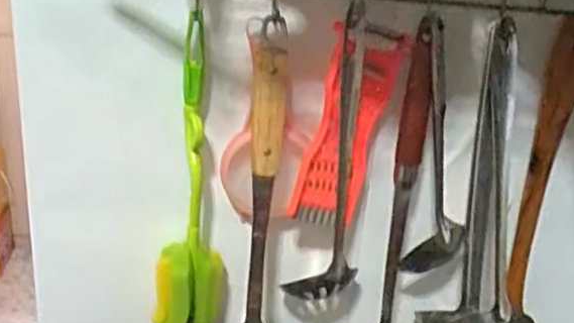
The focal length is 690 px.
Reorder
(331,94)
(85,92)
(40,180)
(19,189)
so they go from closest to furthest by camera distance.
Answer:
(331,94) → (85,92) → (40,180) → (19,189)

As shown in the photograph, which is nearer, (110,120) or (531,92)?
(531,92)

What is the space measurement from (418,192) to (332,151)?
79mm

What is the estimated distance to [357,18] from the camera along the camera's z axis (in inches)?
20.88

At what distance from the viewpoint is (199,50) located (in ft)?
1.900

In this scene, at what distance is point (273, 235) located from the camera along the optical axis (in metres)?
0.630

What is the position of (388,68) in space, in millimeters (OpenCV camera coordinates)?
(84, -77, 572)

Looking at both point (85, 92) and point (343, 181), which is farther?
point (85, 92)

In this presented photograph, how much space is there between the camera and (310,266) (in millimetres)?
652

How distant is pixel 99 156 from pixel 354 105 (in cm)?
39.5

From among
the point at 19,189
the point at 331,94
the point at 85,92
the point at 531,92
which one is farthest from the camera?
the point at 19,189

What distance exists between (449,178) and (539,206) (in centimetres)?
8.4

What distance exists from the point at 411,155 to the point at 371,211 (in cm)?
6.7

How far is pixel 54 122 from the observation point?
830 millimetres

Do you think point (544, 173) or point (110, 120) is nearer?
point (544, 173)

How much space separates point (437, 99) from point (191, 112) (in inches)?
7.77

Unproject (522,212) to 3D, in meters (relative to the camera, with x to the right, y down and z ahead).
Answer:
(0.213, 0.046, 0.624)

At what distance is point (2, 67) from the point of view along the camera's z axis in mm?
2154

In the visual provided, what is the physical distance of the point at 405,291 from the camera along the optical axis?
668 mm

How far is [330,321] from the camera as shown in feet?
2.218

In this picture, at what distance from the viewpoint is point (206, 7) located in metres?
0.543

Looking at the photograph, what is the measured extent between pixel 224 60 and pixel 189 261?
178 mm

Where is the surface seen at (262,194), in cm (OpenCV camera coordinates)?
(-2.0, 2.7, 56.7)
